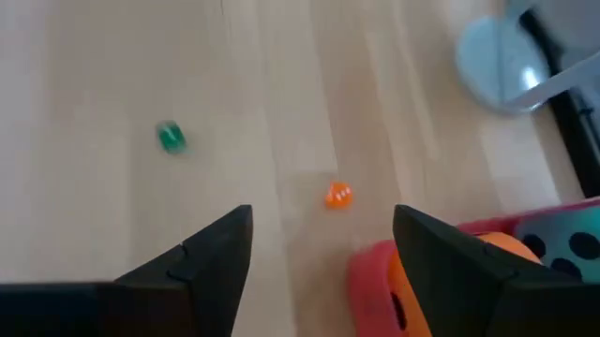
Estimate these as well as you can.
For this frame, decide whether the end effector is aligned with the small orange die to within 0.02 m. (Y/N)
N
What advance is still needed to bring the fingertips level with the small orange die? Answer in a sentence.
That'd be 0.096 m.
